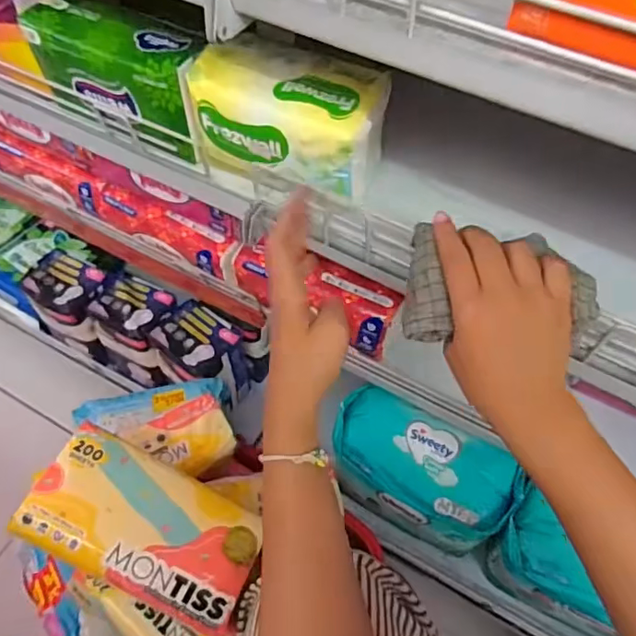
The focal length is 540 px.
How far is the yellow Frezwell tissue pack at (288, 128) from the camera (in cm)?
45.5
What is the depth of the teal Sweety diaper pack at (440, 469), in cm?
68.9
